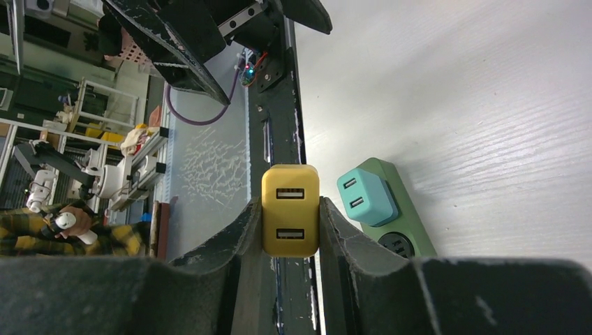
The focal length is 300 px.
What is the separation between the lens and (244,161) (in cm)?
52.0

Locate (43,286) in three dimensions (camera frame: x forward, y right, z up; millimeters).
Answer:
(33, -28, -13)

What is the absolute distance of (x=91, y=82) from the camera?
14.265 feet

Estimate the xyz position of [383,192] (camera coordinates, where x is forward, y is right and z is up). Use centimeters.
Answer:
(25.8, 7.6, -2.0)

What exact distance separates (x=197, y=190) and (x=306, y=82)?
34.5 cm

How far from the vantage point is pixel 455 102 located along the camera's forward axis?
0.275 meters

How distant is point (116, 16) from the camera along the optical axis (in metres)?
0.207

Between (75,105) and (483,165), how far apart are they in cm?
501.3

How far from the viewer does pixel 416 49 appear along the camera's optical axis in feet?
1.039

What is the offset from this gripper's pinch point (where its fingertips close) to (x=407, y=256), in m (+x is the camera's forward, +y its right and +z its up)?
(0.102, 0.096, -0.057)

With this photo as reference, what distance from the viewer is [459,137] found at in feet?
0.878

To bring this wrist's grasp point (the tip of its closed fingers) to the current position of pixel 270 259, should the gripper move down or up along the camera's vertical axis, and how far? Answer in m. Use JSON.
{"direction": "down", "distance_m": 0.108}

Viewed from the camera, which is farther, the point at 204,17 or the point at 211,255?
the point at 204,17

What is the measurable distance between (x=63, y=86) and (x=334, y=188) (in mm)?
5158

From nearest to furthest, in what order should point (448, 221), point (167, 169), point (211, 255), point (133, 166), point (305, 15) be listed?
1. point (211, 255)
2. point (305, 15)
3. point (448, 221)
4. point (167, 169)
5. point (133, 166)

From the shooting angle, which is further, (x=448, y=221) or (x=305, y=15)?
(x=448, y=221)

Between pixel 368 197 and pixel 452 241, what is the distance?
0.088 metres

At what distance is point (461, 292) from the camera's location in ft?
0.106

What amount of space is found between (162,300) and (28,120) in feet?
16.788

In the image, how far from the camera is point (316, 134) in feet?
1.333

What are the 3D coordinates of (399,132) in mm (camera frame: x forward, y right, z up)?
(313, 109, 37)

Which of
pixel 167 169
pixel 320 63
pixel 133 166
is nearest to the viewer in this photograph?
pixel 320 63

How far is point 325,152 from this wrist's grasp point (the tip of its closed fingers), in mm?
243

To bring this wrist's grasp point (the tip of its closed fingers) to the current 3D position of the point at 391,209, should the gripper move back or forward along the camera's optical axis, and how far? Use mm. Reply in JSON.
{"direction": "forward", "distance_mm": 105}

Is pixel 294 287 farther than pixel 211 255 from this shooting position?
Yes

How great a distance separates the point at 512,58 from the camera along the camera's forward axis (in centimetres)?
24.8

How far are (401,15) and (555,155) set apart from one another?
217 mm
